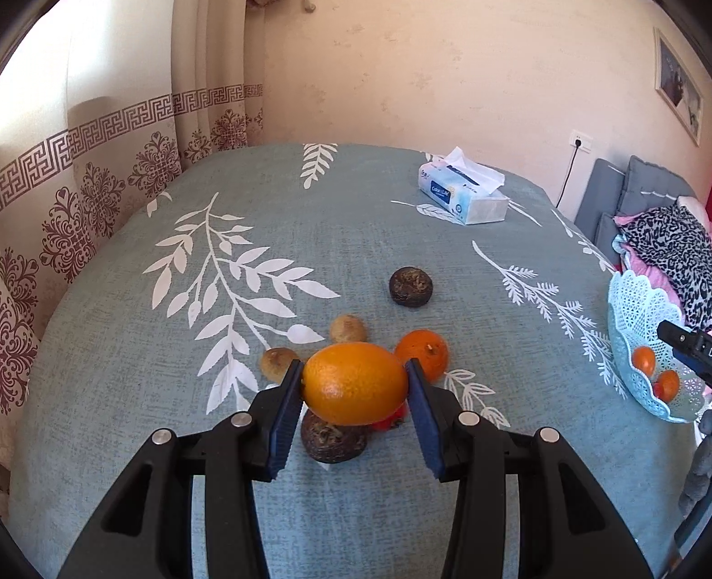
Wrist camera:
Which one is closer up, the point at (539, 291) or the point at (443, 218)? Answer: The point at (539, 291).
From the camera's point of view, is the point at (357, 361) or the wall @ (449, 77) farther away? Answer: The wall @ (449, 77).
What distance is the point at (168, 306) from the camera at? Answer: About 21.4 cm.
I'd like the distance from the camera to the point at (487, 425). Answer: About 6.9 cm.
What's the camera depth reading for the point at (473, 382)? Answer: About 19.3 cm.
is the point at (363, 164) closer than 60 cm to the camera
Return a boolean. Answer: True
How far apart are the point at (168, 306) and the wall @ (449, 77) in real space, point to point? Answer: About 120.1 cm.
